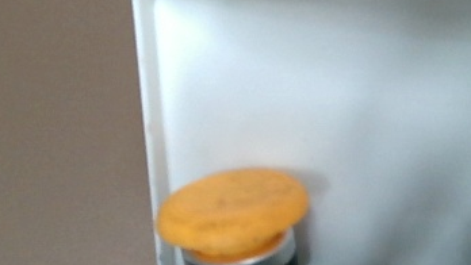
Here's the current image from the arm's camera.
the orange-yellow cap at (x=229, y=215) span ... 0.041 m
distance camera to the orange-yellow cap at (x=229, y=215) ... 0.133 m
